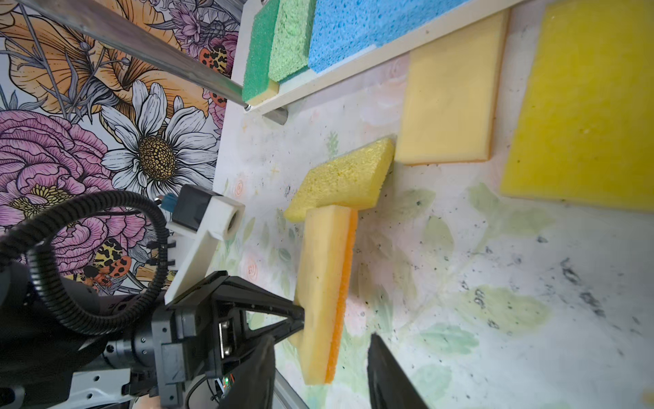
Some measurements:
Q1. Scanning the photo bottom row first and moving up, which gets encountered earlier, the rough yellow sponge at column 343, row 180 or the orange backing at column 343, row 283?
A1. The orange backing

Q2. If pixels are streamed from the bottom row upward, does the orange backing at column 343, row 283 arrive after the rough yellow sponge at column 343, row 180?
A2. No

